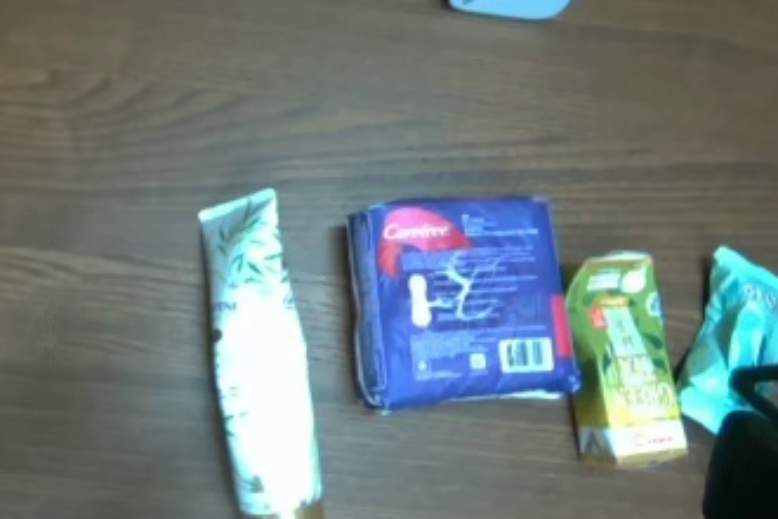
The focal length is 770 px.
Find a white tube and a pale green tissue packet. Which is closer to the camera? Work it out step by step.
White tube: at (255, 322), depth ≈ 44.9 cm
Pale green tissue packet: at (757, 310), depth ≈ 52.0 cm
Compare the depths: 44.9 < 52.0
Closer to the camera: white tube
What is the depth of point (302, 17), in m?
0.559
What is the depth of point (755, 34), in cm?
61.4
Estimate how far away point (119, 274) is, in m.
0.495
